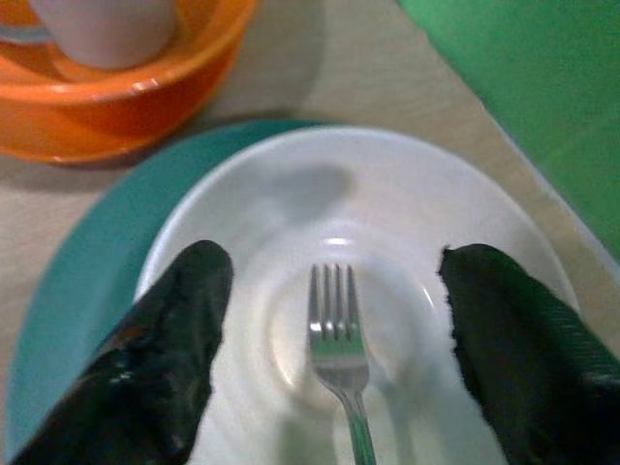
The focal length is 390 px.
**In this image, which is closer: the point at column 349, row 39 or the point at column 345, row 364?**
The point at column 345, row 364 is the nearer one.

**What depth would a depth sensor at the camera report for the point at column 357, row 396?**
Roughly 15.6 centimetres from the viewpoint.

**What's the depth of the point at column 277, row 218 in this frame?**
The point at column 277, row 218 sits about 16.0 centimetres away.

**What is the distance between the camera and the point at column 469, row 272?**
Close to 8.8 centimetres.

**Depth of the point at column 391, row 77 from the viewer?**
Maybe 25.6 centimetres.

